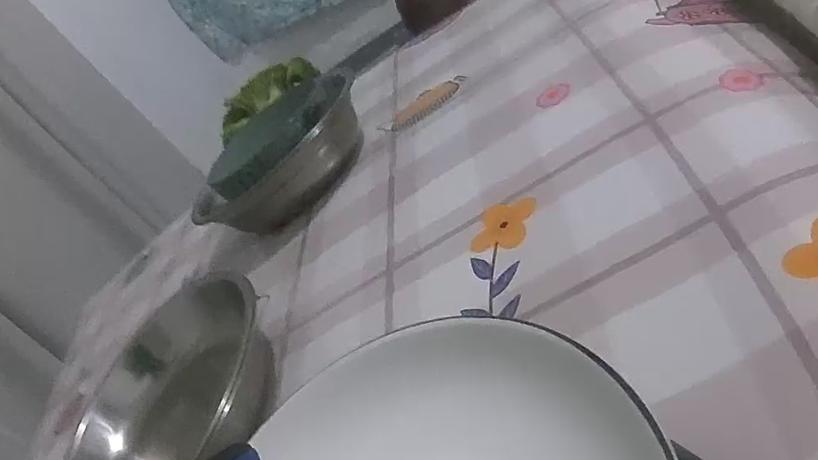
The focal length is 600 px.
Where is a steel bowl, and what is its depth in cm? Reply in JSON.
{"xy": [278, 165], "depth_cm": 37.2}
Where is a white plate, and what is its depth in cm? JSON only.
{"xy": [484, 452], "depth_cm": 16.1}
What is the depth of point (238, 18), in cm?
194.2
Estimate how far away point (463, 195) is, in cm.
30.1
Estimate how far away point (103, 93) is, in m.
1.541
